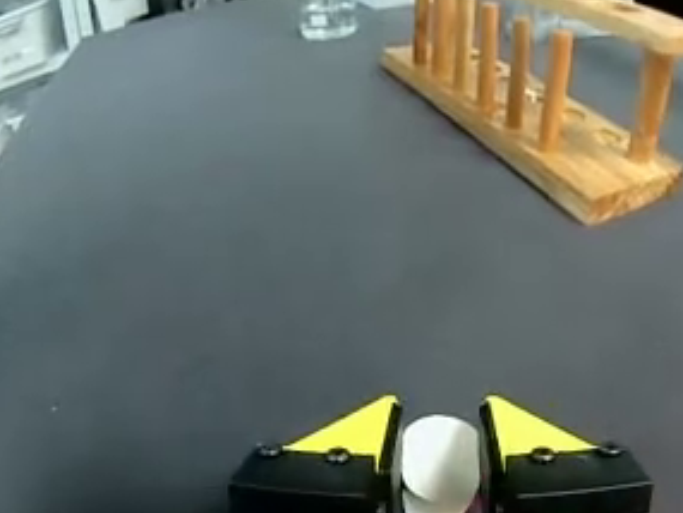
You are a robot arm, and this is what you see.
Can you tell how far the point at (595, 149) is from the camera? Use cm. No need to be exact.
22
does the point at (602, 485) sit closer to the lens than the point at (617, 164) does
yes
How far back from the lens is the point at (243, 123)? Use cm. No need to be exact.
32
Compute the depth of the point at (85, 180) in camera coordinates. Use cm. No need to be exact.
28
